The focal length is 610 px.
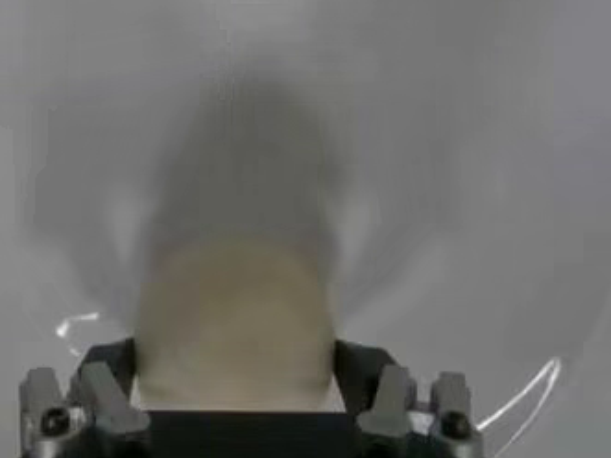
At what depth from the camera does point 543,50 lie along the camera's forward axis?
0.829ft

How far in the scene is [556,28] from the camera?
251 mm

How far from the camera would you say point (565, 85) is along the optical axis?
0.838ft

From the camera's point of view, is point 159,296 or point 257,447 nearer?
point 257,447

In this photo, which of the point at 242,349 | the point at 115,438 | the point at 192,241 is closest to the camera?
the point at 115,438

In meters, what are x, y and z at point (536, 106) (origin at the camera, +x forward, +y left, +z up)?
(0.256, -0.090, 0.049)

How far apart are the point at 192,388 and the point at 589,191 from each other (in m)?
0.174

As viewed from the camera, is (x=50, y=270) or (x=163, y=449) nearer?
(x=163, y=449)

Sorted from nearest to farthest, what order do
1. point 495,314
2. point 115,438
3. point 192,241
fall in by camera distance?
point 115,438 → point 192,241 → point 495,314

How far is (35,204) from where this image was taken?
0.738ft

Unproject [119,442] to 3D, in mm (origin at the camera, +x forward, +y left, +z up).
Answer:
(144, 46, -52)

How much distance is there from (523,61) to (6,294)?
8.86 inches

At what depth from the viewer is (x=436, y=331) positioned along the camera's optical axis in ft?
0.861

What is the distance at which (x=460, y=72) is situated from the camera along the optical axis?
252mm

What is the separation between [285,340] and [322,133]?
0.272 ft

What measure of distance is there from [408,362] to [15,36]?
206 millimetres

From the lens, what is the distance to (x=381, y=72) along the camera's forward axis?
0.247 meters

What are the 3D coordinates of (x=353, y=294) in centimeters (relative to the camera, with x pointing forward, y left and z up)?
(25.5, -1.8, -2.7)

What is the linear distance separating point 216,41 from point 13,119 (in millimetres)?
85

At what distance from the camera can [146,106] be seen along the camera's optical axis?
230 mm

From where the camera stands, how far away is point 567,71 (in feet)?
0.834

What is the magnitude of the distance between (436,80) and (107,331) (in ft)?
0.544

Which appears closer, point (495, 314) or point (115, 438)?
point (115, 438)
